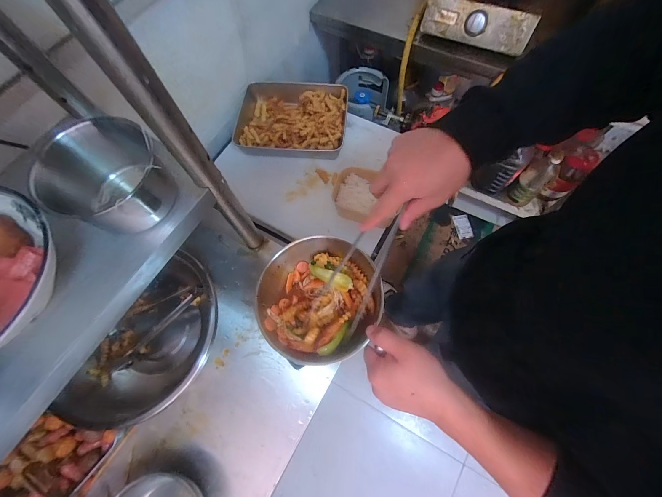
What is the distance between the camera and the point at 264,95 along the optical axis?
829mm

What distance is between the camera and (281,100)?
0.821m

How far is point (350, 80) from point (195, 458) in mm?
1098

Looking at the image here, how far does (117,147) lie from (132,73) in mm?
158

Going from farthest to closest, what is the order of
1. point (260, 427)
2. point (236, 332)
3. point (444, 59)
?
point (444, 59)
point (236, 332)
point (260, 427)

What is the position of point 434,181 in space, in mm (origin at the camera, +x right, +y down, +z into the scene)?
(110, -71, 300)

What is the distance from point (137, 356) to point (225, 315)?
18.0 cm

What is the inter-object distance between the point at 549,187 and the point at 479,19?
30.25 inches

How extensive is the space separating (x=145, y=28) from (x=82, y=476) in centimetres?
80.2

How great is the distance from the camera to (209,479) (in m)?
0.475

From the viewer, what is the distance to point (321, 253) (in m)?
0.451

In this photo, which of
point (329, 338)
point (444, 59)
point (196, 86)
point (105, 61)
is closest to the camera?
point (105, 61)

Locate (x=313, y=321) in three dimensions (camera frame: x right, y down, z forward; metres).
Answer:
(-0.026, 0.110, 0.428)

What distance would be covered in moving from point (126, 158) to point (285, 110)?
1.779 feet

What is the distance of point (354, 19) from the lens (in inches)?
33.62

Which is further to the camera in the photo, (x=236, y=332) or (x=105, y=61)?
(x=236, y=332)

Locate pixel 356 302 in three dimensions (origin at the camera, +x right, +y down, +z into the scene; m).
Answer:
(0.039, 0.082, 0.430)

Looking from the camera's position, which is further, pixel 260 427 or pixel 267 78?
pixel 267 78

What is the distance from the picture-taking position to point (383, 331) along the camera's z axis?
1.120 feet

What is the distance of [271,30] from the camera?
2.710 feet

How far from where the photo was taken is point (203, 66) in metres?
0.687

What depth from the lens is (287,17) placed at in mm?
855

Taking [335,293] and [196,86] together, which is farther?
[196,86]
